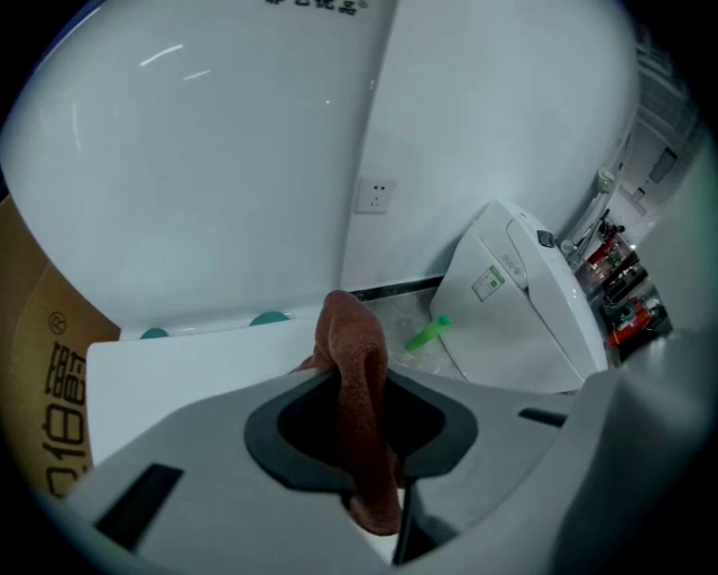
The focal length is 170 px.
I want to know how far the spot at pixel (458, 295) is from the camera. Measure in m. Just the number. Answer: 0.546
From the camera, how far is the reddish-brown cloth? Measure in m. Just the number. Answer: 0.088
